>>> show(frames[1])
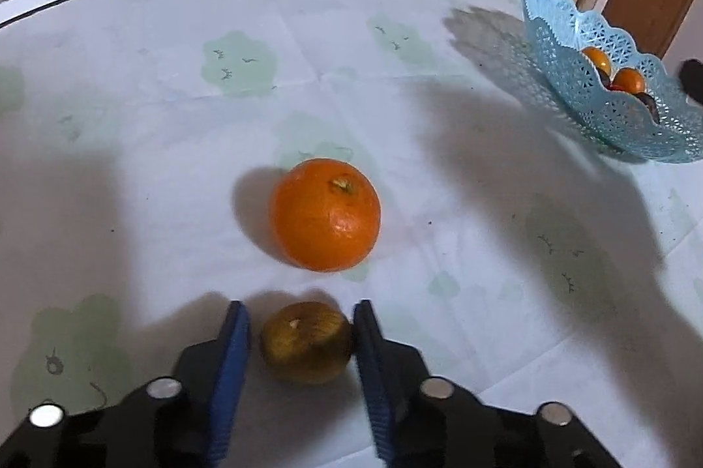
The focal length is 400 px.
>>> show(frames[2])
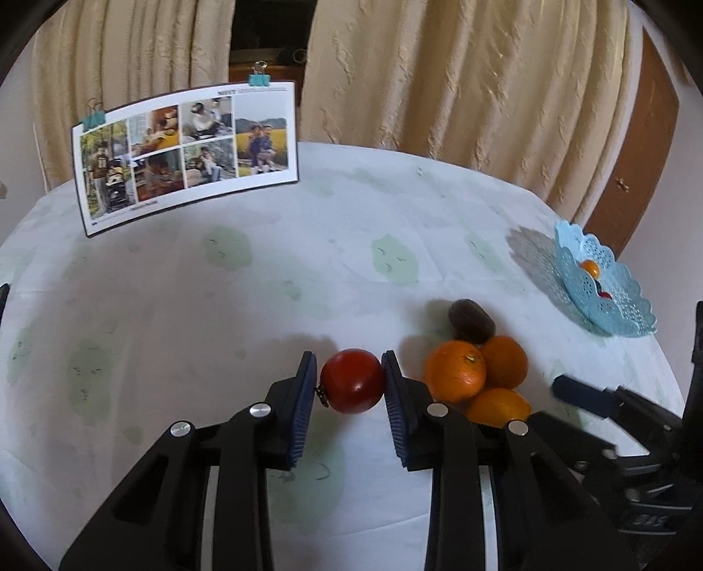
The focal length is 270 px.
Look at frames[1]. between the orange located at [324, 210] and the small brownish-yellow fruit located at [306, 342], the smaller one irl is the small brownish-yellow fruit.
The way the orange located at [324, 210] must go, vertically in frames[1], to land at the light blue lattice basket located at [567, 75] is up.
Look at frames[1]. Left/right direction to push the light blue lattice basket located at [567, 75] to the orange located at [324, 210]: left.
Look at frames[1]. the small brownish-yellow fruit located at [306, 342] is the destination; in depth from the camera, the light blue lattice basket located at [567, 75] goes closer
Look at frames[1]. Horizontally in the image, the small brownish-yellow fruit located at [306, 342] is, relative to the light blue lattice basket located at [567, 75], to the left.
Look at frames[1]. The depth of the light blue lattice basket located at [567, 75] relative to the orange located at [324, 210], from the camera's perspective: farther.
